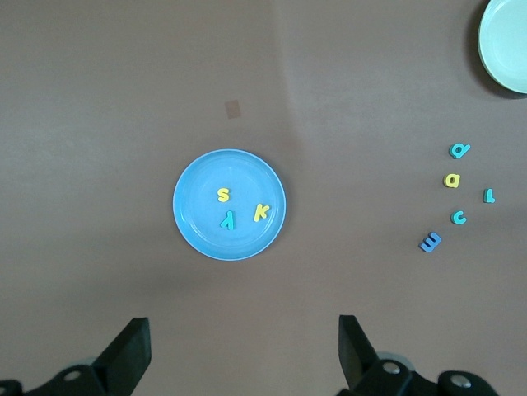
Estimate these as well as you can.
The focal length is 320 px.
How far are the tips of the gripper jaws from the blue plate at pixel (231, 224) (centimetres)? 42
